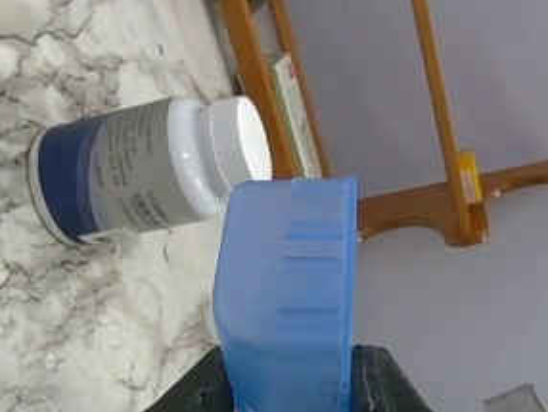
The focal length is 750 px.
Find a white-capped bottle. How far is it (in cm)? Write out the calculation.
Location: (158, 163)
Endpoints: (34, 196), (264, 138)
Span in pixels = sqrt((264 - 34)**2 + (196 - 138)**2) = 237 px
True span ~ 9.2 cm
Distance from the camera = focal length * true span / span in pixels = 750 * 9.2 / 237 = 29.1 cm
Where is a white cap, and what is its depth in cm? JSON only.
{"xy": [238, 135], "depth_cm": 28.0}
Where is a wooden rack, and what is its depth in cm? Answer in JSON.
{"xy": [447, 206], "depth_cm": 71.3}
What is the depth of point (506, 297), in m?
0.810
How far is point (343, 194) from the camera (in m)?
0.131
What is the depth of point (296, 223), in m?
0.127
